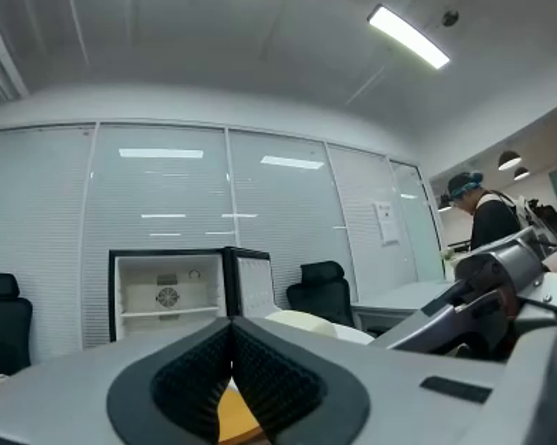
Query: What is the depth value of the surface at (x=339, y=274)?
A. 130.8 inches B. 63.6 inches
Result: B
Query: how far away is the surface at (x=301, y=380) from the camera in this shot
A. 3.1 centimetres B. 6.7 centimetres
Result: B
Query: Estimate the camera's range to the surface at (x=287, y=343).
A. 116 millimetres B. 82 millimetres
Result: B
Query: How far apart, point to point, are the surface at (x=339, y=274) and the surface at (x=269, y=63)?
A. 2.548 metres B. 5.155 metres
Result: A
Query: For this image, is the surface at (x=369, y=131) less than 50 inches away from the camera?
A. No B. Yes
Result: A
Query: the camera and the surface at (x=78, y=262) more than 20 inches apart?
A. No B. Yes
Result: B
